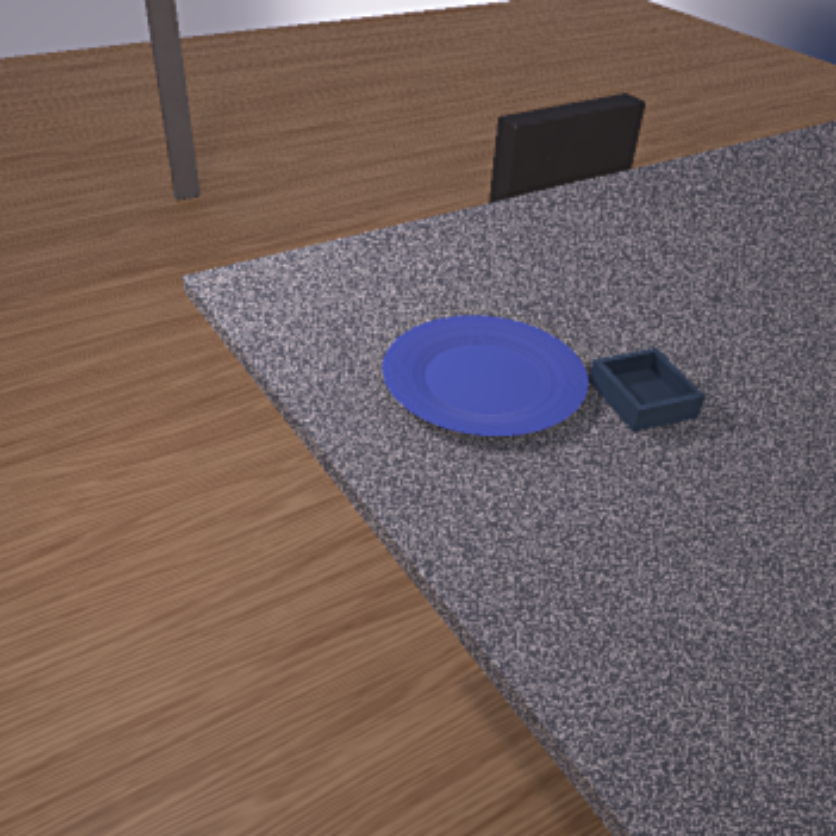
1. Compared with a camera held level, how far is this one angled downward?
39°
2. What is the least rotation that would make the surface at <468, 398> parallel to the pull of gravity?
89°
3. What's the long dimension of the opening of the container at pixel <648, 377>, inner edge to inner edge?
0.09 m
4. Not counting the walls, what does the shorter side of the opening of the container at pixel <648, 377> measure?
0.08 m
